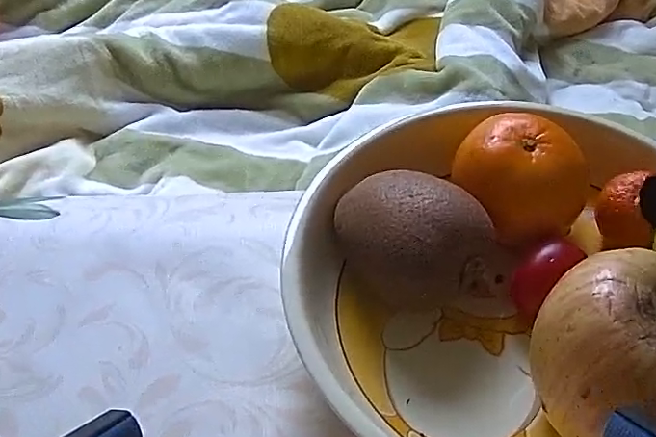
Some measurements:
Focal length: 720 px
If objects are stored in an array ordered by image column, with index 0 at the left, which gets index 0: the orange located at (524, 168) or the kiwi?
the kiwi
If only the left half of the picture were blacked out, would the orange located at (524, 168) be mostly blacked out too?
no
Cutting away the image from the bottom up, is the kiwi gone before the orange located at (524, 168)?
yes
